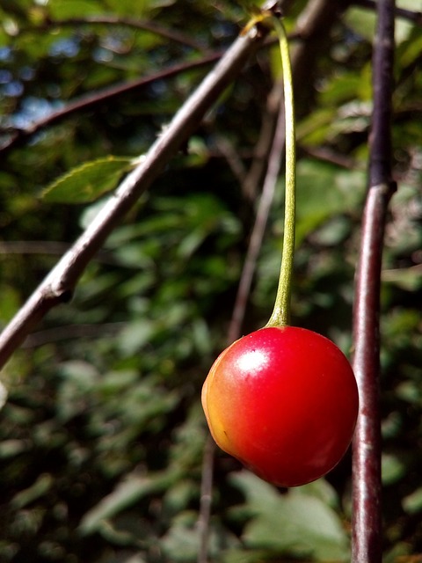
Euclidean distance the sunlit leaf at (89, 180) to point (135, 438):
0.12 meters
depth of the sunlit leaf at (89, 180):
0.13 meters
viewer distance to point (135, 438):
0.24 meters
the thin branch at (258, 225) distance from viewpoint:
0.19 meters
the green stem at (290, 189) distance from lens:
0.10 meters
